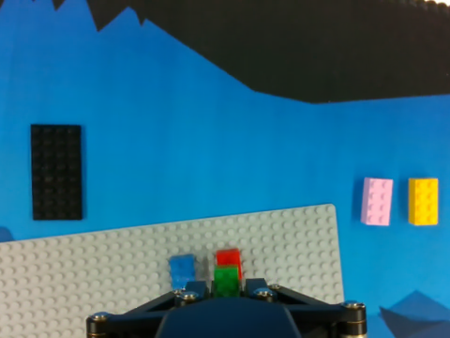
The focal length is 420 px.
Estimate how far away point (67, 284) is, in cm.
29.4
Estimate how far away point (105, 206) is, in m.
0.293
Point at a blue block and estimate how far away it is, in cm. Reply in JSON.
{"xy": [180, 262], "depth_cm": 28.9}
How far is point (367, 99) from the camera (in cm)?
29.9
